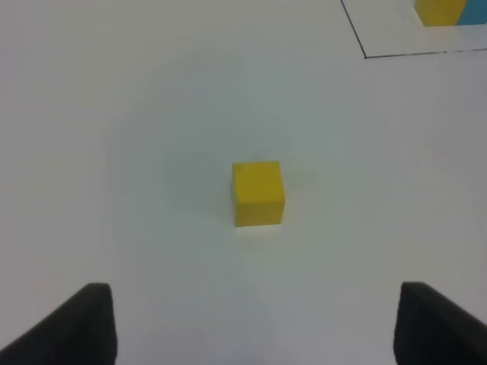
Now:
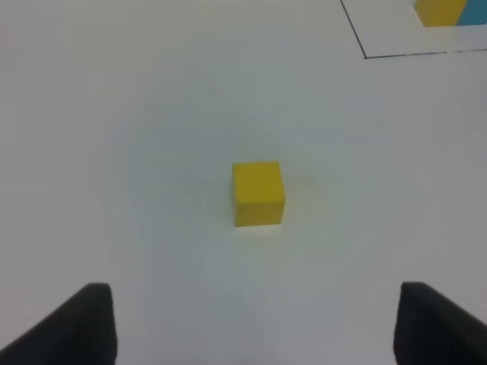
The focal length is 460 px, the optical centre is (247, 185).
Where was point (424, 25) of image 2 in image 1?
[424, 25]
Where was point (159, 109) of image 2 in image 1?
[158, 108]
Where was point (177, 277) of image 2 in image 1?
[177, 277]
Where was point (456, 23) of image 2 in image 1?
[456, 22]
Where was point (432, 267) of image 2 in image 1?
[432, 267]
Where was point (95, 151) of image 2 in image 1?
[94, 150]
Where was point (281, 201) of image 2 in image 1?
[282, 200]
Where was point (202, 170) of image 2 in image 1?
[201, 169]
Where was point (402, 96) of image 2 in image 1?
[401, 95]
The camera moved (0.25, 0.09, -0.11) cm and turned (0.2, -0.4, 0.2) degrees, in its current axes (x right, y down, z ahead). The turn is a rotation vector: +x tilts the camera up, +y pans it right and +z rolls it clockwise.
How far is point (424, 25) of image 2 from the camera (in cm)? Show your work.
Match in image 1: (424, 25)
Lens distortion: small
Corrected for the turn = (424, 25) rotated by (-0.2, 0.4, -0.2) degrees = (427, 26)
Parallax in x = 427 − 424 = 3 px, too small to triangulate
Estimated depth ≈ 56.0 cm
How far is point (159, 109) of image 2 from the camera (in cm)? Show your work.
Match in image 1: (158, 108)
Lens distortion: small
Corrected for the turn = (158, 108) rotated by (-0.2, 0.4, -0.2) degrees = (161, 110)
Parallax in x = 161 − 159 = 2 px, too small to triangulate
Estimated depth ≈ 45.4 cm
